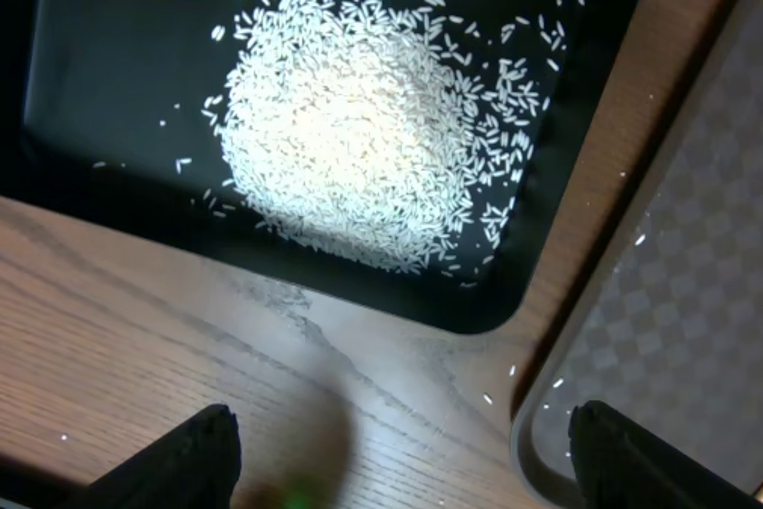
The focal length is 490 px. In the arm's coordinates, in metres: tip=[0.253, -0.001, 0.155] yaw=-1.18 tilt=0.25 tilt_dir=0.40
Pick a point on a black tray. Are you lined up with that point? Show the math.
Black tray: at (97, 26)
Where the gripper would land: (399, 256)
Offset right in the image: about -0.147 m
Offset up in the image: about 0.113 m
Image right, in the arm's axes = (cos(yaw), sin(yaw)) = (cos(-1.18), sin(-1.18)) = (0.381, -0.925)
Image up, in the arm's axes = (-sin(yaw), cos(yaw)) = (0.925, 0.381)
Move = offset right * image right + offset up * image up = -0.147 * (0.381, -0.925) + 0.113 * (0.925, 0.381) = (0.049, 0.179) m
Target = tip + move = (0.253, -0.001) + (0.049, 0.179) = (0.302, 0.178) m
Length of the move = sqrt(0.049^2 + 0.179^2) = 0.186 m
Lined up (within 0.02 m)? 0.186 >= 0.02, so no
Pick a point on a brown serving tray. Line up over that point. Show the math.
Brown serving tray: at (721, 336)
Where the gripper would land: (399, 256)
Offset right in the image: about 0.173 m
Offset up in the image: about -0.041 m
Image right, in the arm's axes = (cos(yaw), sin(yaw)) = (cos(-1.18), sin(-1.18)) = (0.381, -0.925)
Image up, in the arm's axes = (-sin(yaw), cos(yaw)) = (0.925, 0.381)
Move = offset right * image right + offset up * image up = 0.173 * (0.381, -0.925) + (-0.041) * (0.925, 0.381) = (0.028, -0.176) m
Target = tip + move = (0.253, -0.001) + (0.028, -0.176) = (0.281, -0.177) m
Length of the move = sqrt(0.028^2 + (-0.176)^2) = 0.178 m
Lined up before the move (within 0.02 m)? 0.178 >= 0.02, so no
